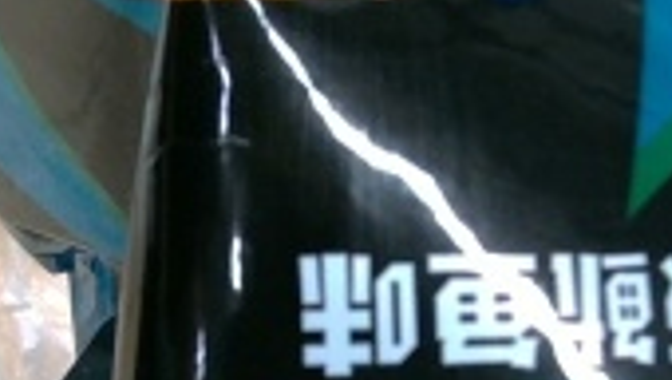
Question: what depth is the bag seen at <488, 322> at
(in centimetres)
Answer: About 5.9 cm from the camera.

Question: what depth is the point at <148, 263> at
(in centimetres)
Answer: About 6.0 cm from the camera.

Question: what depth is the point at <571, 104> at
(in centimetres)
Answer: About 6.2 cm from the camera.

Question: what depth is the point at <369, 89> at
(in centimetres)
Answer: About 6.1 cm from the camera.

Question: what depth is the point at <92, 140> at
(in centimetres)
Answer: About 8.3 cm from the camera.

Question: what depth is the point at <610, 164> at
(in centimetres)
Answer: About 6.2 cm from the camera.

